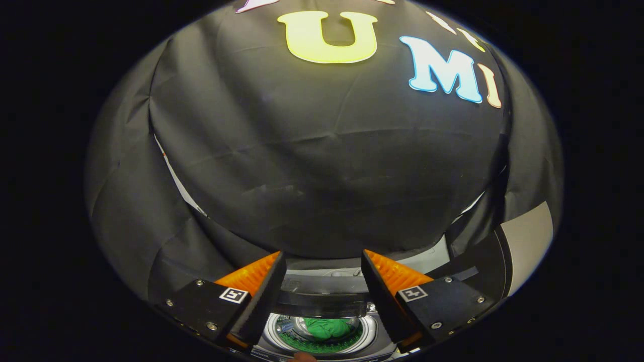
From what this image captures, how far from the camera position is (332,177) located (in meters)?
0.586

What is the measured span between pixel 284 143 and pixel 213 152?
234mm

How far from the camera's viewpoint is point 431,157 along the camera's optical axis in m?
0.557

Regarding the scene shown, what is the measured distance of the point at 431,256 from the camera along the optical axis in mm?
983

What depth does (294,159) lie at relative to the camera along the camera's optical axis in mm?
523

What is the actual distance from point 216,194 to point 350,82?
2.039ft

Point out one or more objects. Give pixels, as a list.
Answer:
- green garment (328, 328)
- pale grey panel (530, 241)
- small top-loading washing machine (373, 329)

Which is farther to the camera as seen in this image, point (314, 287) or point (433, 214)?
point (433, 214)

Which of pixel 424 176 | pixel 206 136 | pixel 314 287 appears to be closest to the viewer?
pixel 314 287

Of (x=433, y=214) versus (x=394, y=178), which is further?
(x=433, y=214)

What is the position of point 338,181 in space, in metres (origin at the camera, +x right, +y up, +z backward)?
(0.046, 0.025, -0.599)

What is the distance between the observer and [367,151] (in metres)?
0.539

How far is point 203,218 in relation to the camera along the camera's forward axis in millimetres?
516

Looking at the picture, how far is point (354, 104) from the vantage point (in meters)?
0.443

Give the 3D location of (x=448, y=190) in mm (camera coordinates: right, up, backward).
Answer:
(613, -15, -662)

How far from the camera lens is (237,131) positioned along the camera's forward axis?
0.416m

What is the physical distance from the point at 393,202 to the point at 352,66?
63.8 centimetres

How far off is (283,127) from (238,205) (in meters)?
0.366
